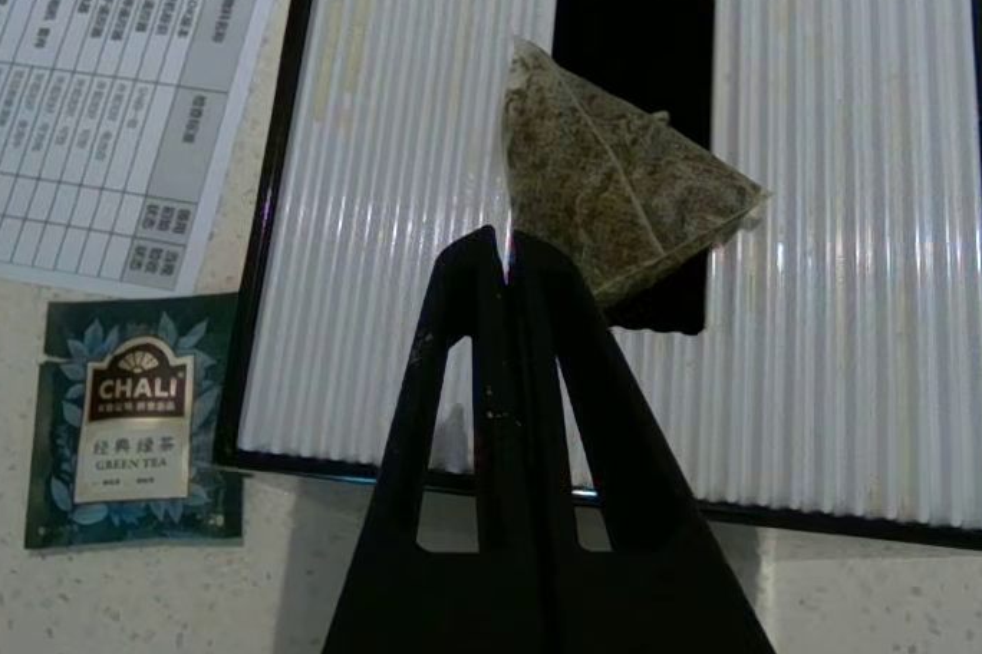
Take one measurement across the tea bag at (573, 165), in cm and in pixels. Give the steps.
Physical size ~ 4.5 cm
Edges: (503, 112), (693, 258)
Size in the image = sqrt((693 - 503)**2 + (258 - 112)**2) = 240 px
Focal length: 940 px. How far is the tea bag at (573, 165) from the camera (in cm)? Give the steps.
Depth = focal length * physical size / size in the image = 940 * 4.5 / 240 = 17.6 cm
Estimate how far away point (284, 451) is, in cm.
16.2
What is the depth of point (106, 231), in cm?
34.6
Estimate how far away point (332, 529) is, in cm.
30.6
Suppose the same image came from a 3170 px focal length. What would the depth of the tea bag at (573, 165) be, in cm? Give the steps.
Depth = focal length * physical size / size in the image = 3170 * 4.5 / 240 = 59.4 cm
